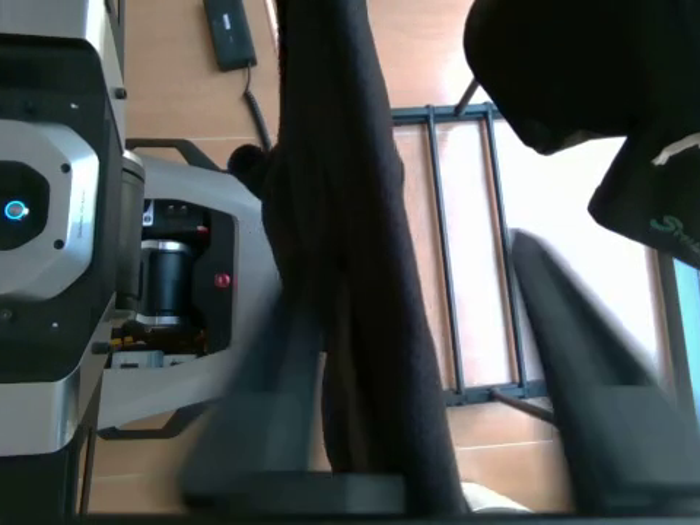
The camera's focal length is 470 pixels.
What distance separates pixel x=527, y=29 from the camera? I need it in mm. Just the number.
487

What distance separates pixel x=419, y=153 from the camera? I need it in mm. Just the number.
1222

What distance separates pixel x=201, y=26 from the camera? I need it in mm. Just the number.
1284

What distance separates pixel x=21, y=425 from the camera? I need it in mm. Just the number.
339

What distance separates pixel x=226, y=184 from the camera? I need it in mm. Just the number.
979

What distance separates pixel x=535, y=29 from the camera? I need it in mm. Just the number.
478

